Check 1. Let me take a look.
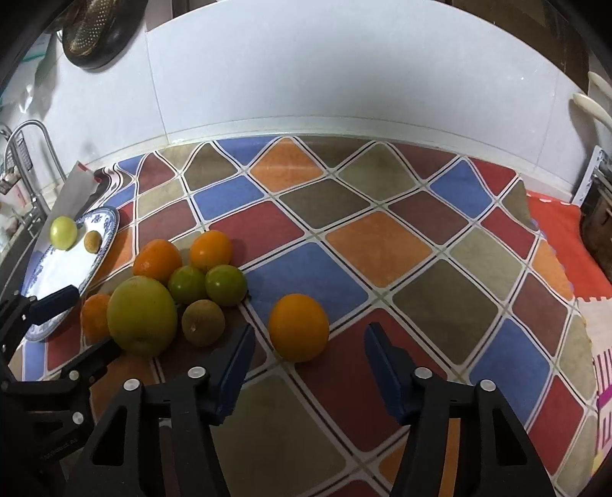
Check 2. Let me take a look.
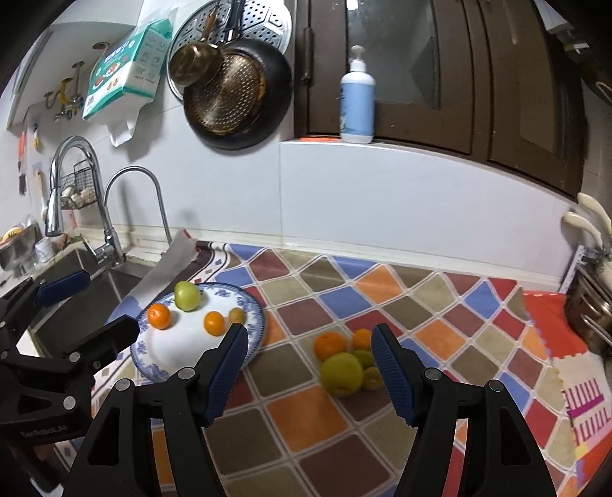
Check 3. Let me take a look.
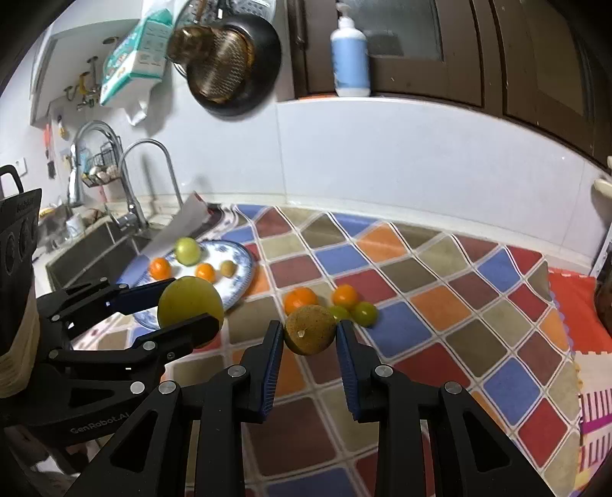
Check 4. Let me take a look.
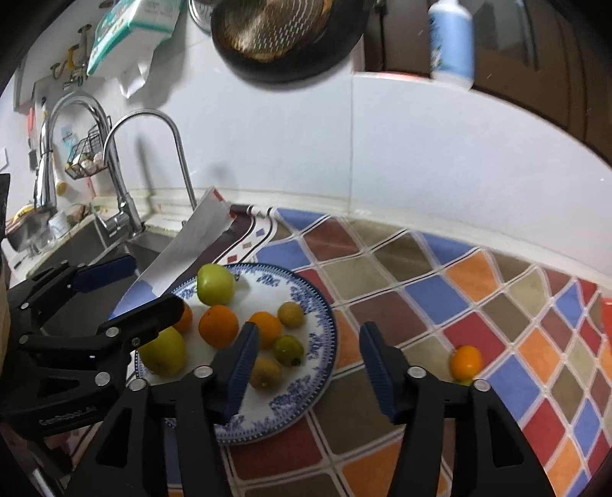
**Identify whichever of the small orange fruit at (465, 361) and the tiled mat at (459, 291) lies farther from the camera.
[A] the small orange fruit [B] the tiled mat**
[B]

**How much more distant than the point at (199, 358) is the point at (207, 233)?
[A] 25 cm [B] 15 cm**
[B]

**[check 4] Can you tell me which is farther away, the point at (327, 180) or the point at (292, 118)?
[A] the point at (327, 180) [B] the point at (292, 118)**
[A]

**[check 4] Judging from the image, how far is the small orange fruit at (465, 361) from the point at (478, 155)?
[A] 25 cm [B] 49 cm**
[A]

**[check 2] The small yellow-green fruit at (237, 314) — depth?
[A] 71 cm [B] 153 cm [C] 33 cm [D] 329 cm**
[C]

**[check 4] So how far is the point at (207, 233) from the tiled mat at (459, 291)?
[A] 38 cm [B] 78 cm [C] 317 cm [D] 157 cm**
[A]

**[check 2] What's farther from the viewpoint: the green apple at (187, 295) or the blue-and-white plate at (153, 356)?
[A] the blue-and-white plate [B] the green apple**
[B]

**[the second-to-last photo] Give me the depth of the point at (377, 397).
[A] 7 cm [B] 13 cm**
[A]

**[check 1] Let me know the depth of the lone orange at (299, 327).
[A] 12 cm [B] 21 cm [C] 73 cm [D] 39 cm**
[A]

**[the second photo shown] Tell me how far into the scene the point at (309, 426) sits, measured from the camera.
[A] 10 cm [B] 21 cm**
[B]

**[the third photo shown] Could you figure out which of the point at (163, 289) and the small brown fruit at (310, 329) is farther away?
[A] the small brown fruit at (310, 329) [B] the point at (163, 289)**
[B]

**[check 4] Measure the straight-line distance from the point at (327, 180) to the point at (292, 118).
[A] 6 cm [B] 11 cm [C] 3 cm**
[B]

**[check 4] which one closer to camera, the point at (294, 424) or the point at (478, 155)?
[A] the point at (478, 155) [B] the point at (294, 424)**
[B]

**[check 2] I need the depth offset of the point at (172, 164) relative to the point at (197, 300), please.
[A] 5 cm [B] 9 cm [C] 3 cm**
[B]

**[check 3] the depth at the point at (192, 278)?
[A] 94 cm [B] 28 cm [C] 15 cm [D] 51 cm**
[C]

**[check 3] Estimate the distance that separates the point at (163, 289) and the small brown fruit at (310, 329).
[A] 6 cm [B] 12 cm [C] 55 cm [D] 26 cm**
[B]

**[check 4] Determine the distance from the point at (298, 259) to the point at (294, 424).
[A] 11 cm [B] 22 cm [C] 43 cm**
[B]

